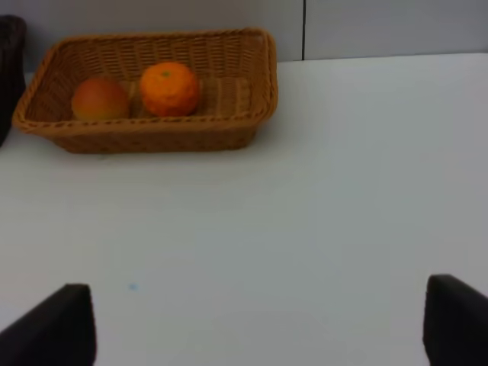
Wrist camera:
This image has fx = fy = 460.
Q: does the tan basket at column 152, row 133 fall within 19 centimeters of gripper tips
A: no
